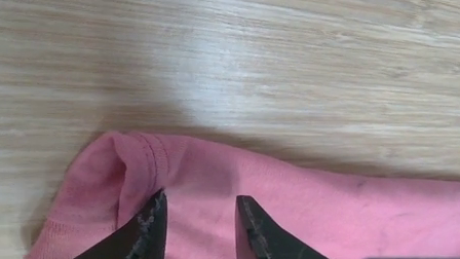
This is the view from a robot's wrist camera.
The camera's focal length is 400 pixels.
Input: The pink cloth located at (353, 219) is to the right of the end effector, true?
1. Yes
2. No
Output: 1. Yes
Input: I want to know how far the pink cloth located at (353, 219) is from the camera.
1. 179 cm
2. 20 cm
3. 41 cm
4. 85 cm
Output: 2. 20 cm
